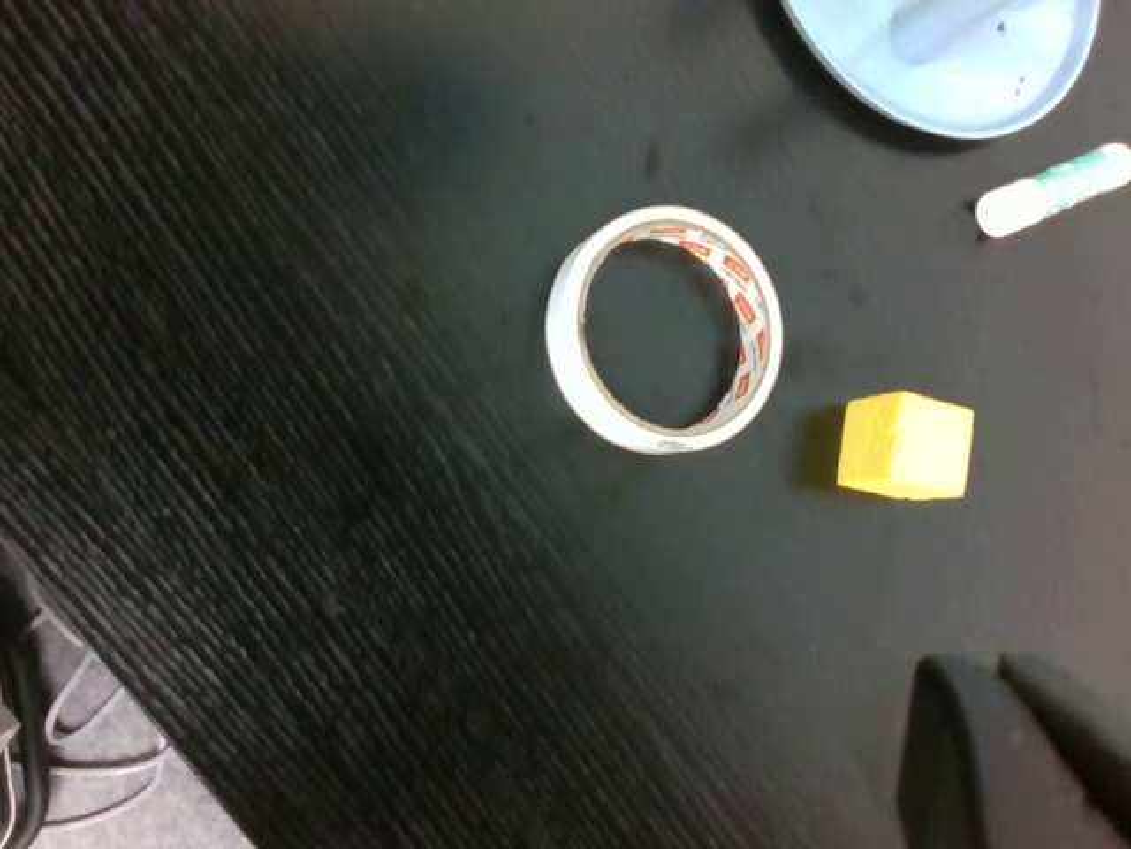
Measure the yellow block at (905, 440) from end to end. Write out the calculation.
Real span ≈ 4.8 cm
Endpoints: (898, 500), (912, 393)
Span in pixels = sqrt((912 - 898)^2 + (500 - 393)^2) = 108 px
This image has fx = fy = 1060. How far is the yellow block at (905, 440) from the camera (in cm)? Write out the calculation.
Distance from the camera = focal length * real span / span in pixels = 1060 * 4.8 / 108 = 47.1 cm
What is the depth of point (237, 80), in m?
0.393
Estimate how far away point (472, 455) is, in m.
0.416
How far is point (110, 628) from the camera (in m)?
0.361
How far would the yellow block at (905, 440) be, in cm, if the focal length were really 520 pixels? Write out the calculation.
Distance from the camera = focal length * real span / span in pixels = 520 * 4.8 / 108 = 23.1 cm
